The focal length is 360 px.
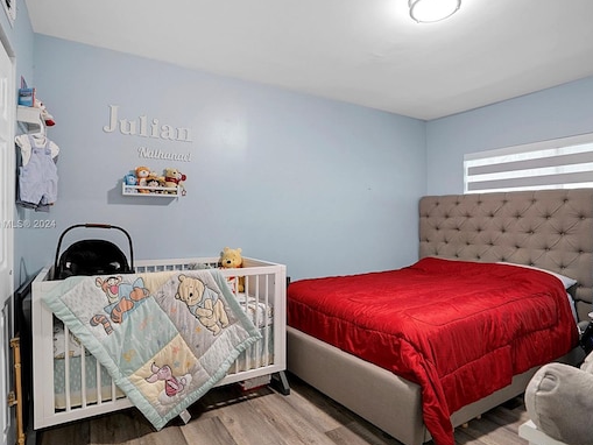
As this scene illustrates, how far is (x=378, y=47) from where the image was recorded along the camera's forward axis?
233 centimetres

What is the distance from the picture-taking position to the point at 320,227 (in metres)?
3.32

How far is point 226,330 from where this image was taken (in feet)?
6.66

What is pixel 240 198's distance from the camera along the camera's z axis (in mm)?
2880

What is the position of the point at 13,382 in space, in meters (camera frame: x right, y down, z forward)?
(-1.28, 0.73, 1.59)

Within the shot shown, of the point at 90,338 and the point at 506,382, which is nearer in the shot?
the point at 90,338

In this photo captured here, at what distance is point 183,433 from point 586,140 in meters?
3.43

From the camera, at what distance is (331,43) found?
229 cm

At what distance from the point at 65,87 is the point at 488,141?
3470mm

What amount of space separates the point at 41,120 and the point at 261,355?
178cm

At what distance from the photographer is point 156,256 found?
2.52 metres

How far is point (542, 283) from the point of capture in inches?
101

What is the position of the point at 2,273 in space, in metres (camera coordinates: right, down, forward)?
(-1.20, 0.21, 1.43)

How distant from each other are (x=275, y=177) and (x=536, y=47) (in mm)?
1957

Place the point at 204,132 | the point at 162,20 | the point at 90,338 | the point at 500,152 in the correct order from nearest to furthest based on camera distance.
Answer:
the point at 90,338, the point at 162,20, the point at 204,132, the point at 500,152

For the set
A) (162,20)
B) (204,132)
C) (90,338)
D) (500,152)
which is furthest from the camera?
(500,152)

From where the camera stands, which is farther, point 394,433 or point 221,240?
point 221,240

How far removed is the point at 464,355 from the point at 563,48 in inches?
79.9

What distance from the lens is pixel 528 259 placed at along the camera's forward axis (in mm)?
3088

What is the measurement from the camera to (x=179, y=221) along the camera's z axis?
261cm

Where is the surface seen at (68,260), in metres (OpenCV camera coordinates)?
(-1.28, 0.21, 1.98)

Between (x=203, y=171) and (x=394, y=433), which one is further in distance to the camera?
(x=203, y=171)

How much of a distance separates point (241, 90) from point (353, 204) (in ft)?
4.83
